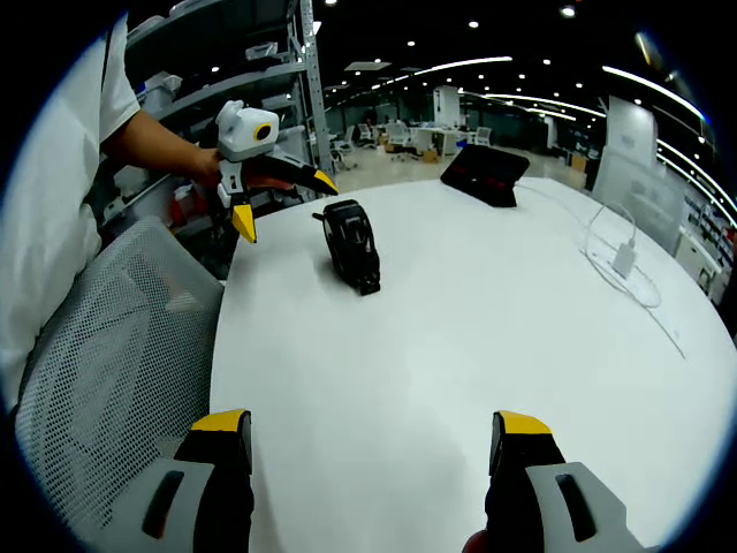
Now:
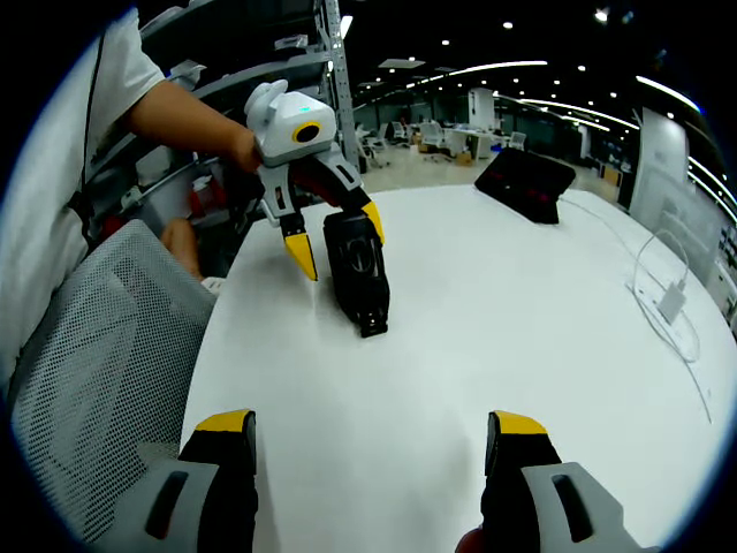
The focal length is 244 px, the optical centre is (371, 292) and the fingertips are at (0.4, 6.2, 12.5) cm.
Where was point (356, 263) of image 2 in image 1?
[355, 237]
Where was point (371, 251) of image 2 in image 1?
[365, 228]
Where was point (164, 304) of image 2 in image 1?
[178, 294]
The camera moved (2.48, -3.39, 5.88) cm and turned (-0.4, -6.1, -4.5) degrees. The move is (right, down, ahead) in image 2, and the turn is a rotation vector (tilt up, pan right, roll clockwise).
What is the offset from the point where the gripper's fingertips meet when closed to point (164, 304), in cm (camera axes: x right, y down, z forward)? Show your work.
In image 1: (178, 294)
Lens distortion: too large to triangulate
Depth ≈ 21.2 cm
Right of the camera ≈ -24.7 cm
Down from the camera ≈ 1.4 cm
Offset = (right, down, depth) - fingertips = (-24.7, 1.4, 21.2) - (0.4, 6.2, 12.5) = (-25.1, -4.8, 8.7) cm
Between the fingers? no
